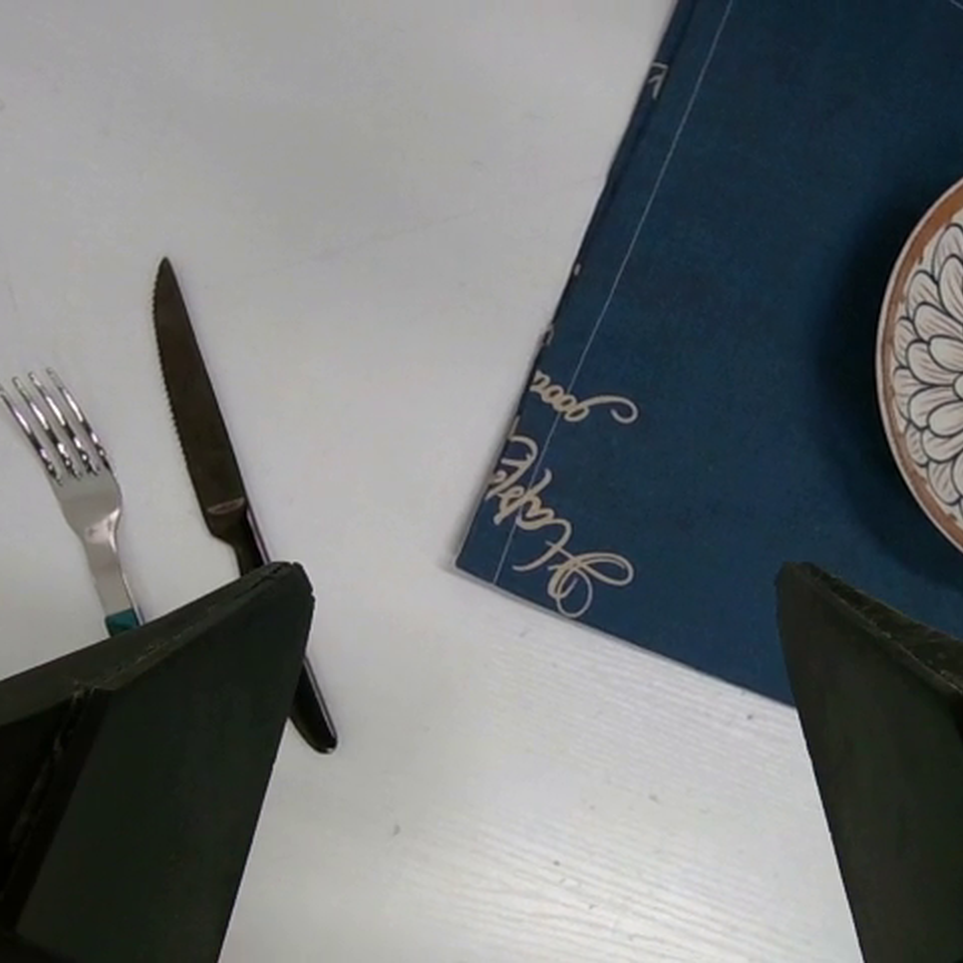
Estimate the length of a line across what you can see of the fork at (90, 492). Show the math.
True span: about 2.4 cm
Edges: (61, 506), (115, 481)
Span in the image = sqrt((115 - 61)^2 + (506 - 481)^2) = 60 px
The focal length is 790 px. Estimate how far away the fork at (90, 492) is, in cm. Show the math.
Depth = focal length * true span / span in the image = 790 * 2.4 / 60 = 31.6 cm
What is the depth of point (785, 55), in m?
0.37
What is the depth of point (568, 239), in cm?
35.1
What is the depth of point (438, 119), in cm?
34.4
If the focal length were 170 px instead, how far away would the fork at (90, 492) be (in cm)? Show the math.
Depth = focal length * true span / span in the image = 170 * 2.4 / 60 = 6.8 cm
